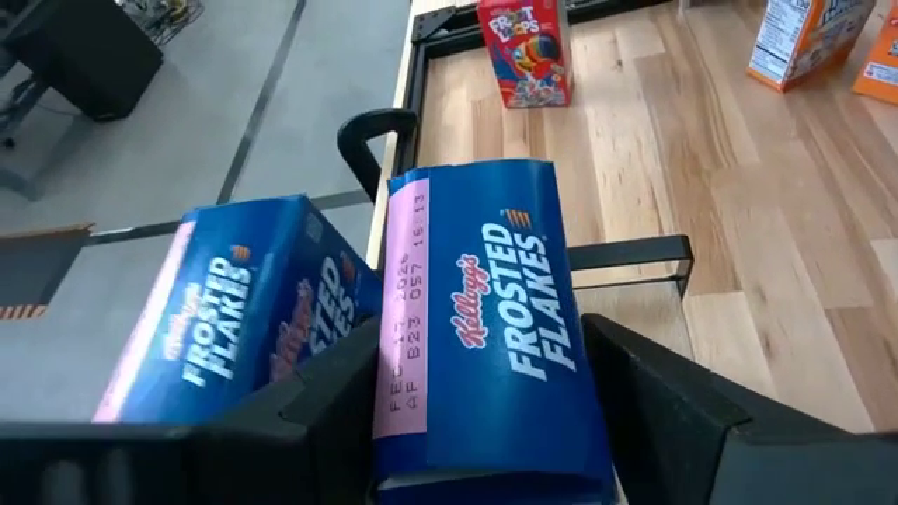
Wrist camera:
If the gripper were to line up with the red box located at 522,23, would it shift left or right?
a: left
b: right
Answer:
b
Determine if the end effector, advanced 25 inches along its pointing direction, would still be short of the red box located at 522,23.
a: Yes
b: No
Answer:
b
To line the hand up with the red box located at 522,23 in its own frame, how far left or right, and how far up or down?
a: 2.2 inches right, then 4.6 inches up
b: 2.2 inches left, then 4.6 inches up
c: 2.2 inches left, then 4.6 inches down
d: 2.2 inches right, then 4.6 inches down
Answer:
a
